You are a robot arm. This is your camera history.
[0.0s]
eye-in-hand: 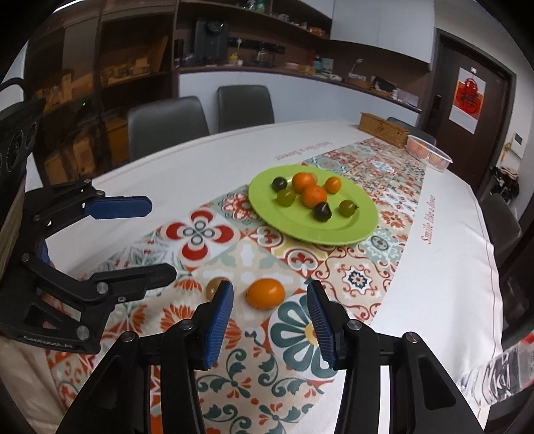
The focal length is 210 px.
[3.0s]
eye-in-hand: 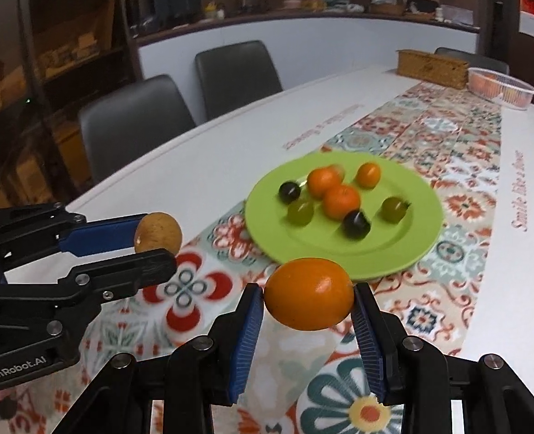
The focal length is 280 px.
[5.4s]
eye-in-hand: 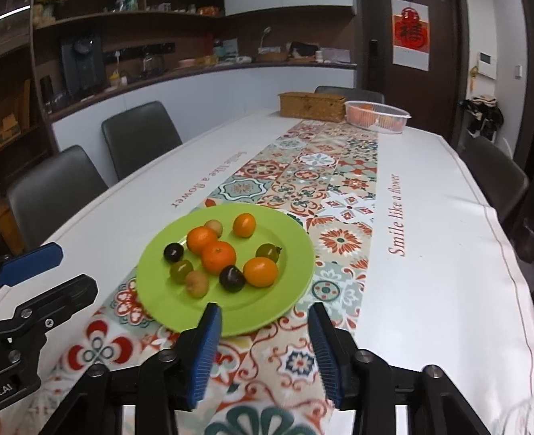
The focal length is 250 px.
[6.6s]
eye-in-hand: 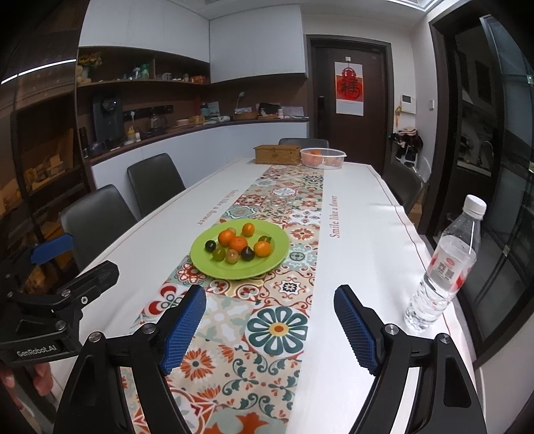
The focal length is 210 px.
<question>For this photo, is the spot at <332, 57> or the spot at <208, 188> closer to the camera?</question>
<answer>spot at <208, 188></answer>
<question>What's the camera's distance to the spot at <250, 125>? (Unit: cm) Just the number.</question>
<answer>193.4</answer>
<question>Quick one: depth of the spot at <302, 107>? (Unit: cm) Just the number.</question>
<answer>193.4</answer>
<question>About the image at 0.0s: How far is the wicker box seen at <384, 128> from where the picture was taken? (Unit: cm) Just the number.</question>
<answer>80.7</answer>
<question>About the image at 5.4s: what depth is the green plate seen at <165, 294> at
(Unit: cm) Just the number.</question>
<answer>25.2</answer>
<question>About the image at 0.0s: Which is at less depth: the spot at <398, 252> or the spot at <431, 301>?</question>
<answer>spot at <431, 301></answer>
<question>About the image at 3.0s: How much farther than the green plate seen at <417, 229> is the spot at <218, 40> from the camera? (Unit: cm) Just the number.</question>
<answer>76.6</answer>
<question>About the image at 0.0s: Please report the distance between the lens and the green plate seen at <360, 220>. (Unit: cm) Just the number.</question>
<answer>30.3</answer>
